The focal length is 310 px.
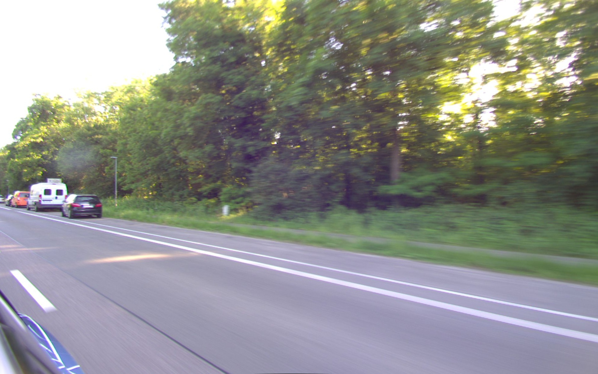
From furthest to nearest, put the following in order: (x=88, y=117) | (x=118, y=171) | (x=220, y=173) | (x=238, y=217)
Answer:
1. (x=88, y=117)
2. (x=118, y=171)
3. (x=220, y=173)
4. (x=238, y=217)

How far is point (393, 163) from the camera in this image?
14.9 metres

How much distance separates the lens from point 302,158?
15.9 m

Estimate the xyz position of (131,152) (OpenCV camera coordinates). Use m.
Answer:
(-16.07, -3.20, 30.70)

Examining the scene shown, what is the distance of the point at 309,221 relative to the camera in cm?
1573

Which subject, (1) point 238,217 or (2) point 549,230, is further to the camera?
(1) point 238,217

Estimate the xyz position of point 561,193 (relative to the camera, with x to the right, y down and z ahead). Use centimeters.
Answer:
(930, 25, 1080)

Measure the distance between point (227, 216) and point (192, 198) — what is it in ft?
20.3

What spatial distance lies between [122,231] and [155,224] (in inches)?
148

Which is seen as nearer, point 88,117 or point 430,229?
point 430,229

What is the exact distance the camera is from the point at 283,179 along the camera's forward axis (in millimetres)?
17553

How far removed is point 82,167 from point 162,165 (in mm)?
19076

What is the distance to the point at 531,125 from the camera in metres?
12.6

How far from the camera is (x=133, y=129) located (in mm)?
31634

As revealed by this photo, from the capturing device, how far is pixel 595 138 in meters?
9.47

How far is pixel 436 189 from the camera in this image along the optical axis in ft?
43.5

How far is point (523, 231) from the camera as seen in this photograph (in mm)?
10044

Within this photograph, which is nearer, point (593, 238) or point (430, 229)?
point (593, 238)

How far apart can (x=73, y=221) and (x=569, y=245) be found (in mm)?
22774

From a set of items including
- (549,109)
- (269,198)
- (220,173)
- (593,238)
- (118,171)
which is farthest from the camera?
(118,171)

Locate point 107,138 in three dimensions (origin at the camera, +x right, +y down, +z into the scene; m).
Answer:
(-19.57, -4.78, 32.50)

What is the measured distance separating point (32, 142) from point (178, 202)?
166 ft

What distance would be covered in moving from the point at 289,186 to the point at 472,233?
901cm
